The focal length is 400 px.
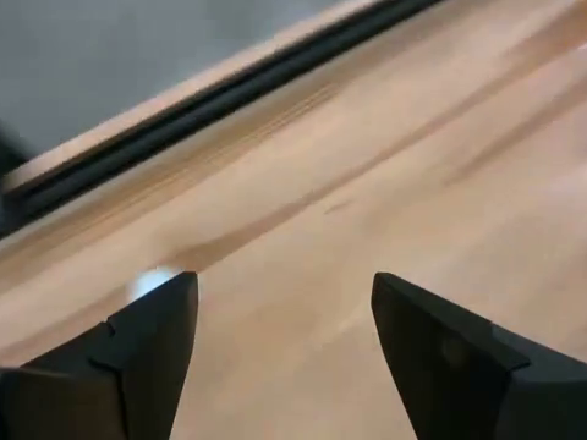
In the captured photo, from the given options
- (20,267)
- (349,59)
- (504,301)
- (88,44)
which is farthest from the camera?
(88,44)

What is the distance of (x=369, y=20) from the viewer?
0.335m

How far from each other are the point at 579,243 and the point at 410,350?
28.9 centimetres

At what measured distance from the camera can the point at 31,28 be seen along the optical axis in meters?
1.240

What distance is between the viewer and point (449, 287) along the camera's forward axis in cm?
28.8

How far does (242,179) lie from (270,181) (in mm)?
21

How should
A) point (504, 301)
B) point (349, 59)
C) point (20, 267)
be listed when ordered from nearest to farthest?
1. point (20, 267)
2. point (504, 301)
3. point (349, 59)

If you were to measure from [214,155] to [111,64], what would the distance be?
3.902ft

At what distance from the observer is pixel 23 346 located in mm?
235

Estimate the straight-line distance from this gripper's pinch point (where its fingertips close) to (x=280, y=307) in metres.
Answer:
0.162

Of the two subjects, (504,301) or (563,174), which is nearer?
(504,301)

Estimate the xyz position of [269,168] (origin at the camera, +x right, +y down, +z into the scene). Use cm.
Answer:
(-1.8, -3.8, 29.2)

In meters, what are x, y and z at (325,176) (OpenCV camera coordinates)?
(0.023, -0.032, 0.297)

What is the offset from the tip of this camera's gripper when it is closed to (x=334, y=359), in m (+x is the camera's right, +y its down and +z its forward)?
(0.027, 0.072, 0.153)

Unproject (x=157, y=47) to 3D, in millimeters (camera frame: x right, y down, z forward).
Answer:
(-455, -577, 1282)

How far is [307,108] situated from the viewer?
310 mm

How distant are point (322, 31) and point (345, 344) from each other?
9.44 inches

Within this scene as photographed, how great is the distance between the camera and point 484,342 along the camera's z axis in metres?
0.070

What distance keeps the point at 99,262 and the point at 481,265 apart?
267 mm

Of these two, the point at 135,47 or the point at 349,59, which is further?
the point at 135,47

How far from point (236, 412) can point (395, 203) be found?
18.1 cm

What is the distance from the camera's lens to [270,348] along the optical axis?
25.9 centimetres

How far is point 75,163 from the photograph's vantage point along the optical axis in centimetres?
25.7

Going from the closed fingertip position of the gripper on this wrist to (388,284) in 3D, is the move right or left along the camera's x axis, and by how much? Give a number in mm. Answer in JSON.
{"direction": "right", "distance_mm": 23}

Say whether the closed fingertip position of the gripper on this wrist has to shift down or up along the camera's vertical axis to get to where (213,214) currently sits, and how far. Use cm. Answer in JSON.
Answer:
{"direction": "up", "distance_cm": 2.4}

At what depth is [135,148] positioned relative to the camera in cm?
26.8

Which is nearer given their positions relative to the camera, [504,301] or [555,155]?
[504,301]
